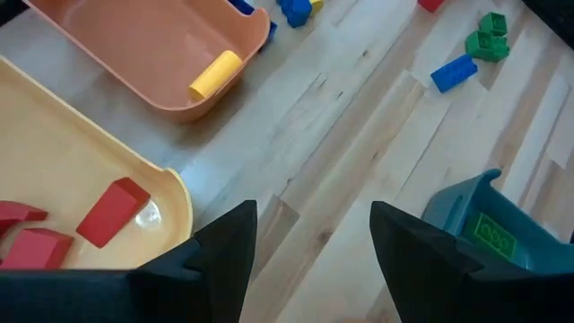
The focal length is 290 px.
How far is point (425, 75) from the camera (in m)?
0.422
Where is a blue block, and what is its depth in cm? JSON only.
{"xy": [459, 70], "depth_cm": 41.5}
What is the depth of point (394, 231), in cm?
8.7
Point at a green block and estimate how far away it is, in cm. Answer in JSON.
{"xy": [493, 21], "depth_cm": 45.0}
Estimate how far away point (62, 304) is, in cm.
3.5
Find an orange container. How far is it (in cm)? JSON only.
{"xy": [156, 39], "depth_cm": 32.3}
